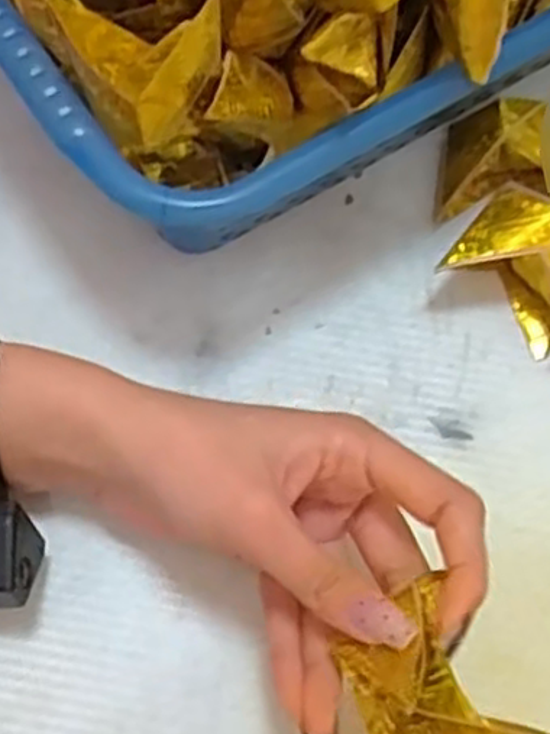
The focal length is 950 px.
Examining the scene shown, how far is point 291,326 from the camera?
1.287 feet

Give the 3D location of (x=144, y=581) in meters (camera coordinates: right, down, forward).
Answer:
(-0.049, 0.079, 0.346)

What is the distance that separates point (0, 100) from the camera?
16.65 inches

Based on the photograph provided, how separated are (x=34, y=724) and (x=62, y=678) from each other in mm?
18

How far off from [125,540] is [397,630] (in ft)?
0.41

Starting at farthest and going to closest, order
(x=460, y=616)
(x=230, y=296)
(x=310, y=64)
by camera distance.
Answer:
1. (x=230, y=296)
2. (x=310, y=64)
3. (x=460, y=616)

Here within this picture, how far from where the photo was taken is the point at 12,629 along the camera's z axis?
337 mm

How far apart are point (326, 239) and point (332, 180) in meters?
0.03

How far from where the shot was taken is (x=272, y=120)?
34.0 centimetres

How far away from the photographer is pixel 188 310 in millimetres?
390

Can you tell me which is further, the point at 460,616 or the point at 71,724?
the point at 71,724

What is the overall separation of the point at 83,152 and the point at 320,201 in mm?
127

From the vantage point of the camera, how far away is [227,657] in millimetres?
339

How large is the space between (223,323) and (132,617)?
124mm

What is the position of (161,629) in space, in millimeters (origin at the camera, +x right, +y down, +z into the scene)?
(-41, 96, 340)

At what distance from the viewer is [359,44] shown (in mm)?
353

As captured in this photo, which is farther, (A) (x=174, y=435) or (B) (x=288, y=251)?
(B) (x=288, y=251)

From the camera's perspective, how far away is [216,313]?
1.280ft

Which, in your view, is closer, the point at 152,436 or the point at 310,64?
the point at 152,436

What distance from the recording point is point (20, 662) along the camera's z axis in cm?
33.3

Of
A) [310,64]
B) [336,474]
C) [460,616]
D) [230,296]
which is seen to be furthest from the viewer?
[230,296]

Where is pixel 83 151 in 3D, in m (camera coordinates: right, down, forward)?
(-0.064, -0.072, 0.318)

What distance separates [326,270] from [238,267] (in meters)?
0.04
